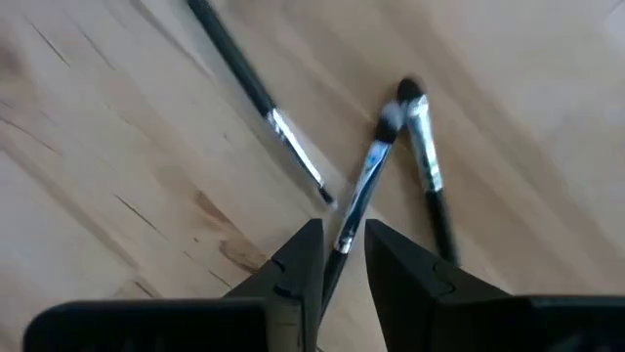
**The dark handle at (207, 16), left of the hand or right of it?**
Left.

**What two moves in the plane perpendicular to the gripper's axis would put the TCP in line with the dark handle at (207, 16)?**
4.8 cm left, 6.9 cm up.

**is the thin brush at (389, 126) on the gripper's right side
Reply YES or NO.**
YES.

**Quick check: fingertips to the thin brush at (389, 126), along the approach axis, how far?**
1.0 cm.

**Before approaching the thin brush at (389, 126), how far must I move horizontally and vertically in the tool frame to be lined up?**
1.3 cm right, 3.4 cm up.

